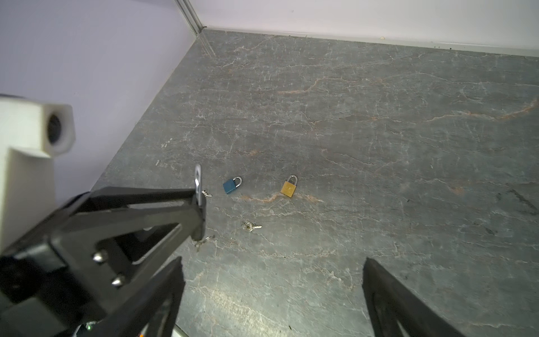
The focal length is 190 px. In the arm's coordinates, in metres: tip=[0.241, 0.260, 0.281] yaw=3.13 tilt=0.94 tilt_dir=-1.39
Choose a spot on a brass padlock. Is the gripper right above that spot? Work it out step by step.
Brass padlock: pixel (289, 187)
Where the gripper would land: (310, 262)
Offset right in the picture ≈ -0.028 m
Offset up in the picture ≈ 0.126 m
Picture right, in the arm's axes = (cos(yaw), sin(yaw)) = (cos(3.13), sin(3.13)) = (-1.000, 0.012)
Picture up, in the arm's axes = (-sin(yaw), cos(yaw)) = (-0.012, -1.000)
Move = offset right × picture right + offset up × picture up = -0.028 × (-1.000, 0.012) + 0.126 × (-0.012, -1.000) = (0.026, -0.126) m
Target = tip + move = (0.241, 0.260) + (0.026, -0.126) = (0.267, 0.134) m
Distance to move = √(0.026² + (-0.126)²) = 0.129 m
Lined up (within 0.02 m)? 0.129 ≥ 0.02, so no
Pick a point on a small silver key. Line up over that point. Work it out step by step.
Small silver key: pixel (249, 226)
Where the gripper would land: (310, 262)
Offset right in the picture ≈ -0.114 m
Offset up in the picture ≈ 0.061 m
Picture right, in the arm's axes = (cos(yaw), sin(yaw)) = (cos(3.13), sin(3.13)) = (-1.000, 0.012)
Picture up, in the arm's axes = (-sin(yaw), cos(yaw)) = (-0.012, -1.000)
Move = offset right × picture right + offset up × picture up = -0.114 × (-1.000, 0.012) + 0.061 × (-0.012, -1.000) = (0.113, -0.062) m
Target = tip + move = (0.241, 0.260) + (0.113, -0.062) = (0.354, 0.198) m
Distance to move = √(0.113² + (-0.062)²) = 0.129 m
Lined up already (within 0.02 m)? 0.129 ≥ 0.02, so no
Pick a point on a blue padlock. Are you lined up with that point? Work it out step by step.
Blue padlock: pixel (229, 185)
Where the gripper would land: (310, 262)
Offset right in the picture ≈ -0.162 m
Offset up in the picture ≈ 0.142 m
Picture right, in the arm's axes = (cos(yaw), sin(yaw)) = (cos(3.13), sin(3.13)) = (-1.000, 0.012)
Picture up, in the arm's axes = (-sin(yaw), cos(yaw)) = (-0.012, -1.000)
Move = offset right × picture right + offset up × picture up = -0.162 × (-1.000, 0.012) + 0.142 × (-0.012, -1.000) = (0.160, -0.144) m
Target = tip + move = (0.241, 0.260) + (0.160, -0.144) = (0.401, 0.116) m
Distance to move = √(0.160² + (-0.144)²) = 0.215 m
Lined up (within 0.02 m)? 0.215 ≥ 0.02, so no
